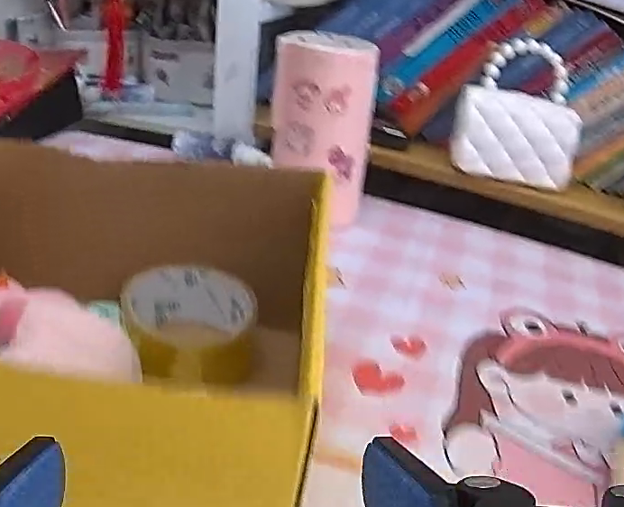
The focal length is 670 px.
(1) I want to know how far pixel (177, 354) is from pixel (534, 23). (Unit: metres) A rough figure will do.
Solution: about 0.52 metres
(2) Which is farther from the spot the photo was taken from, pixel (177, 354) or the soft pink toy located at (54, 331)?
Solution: pixel (177, 354)
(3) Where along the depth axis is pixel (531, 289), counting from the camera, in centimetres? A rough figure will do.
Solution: about 56 centimetres
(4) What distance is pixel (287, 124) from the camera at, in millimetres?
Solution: about 570 millimetres
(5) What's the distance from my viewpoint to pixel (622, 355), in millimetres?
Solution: about 489 millimetres
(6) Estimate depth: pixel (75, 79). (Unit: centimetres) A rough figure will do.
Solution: about 78 centimetres
